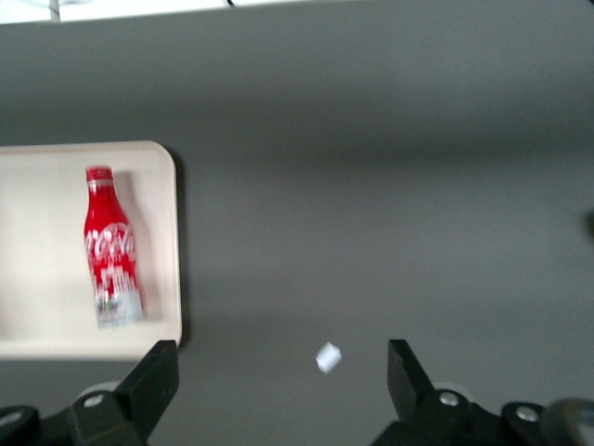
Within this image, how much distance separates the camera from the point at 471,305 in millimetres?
429

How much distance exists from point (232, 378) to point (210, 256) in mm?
156

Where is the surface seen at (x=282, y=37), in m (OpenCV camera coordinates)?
(-0.023, -0.228, 0.435)

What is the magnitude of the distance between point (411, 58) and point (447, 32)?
5.2 centimetres

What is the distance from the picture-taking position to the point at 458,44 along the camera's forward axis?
16.65 inches

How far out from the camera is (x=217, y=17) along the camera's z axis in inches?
17.30

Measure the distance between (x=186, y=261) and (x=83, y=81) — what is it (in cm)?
26.5

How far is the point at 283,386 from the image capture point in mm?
445

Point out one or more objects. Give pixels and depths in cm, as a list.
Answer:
- tray (37,232): 46.2 cm

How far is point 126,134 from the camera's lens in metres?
0.45

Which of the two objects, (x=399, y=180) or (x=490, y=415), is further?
(x=399, y=180)

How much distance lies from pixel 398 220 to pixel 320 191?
10.0 centimetres

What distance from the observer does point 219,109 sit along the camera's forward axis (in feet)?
1.45

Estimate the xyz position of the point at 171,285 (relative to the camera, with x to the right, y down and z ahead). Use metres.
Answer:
(-0.165, 0.079, 0.452)

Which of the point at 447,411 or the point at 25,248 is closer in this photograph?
the point at 447,411

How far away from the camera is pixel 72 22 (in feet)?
1.48

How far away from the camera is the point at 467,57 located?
0.42 metres
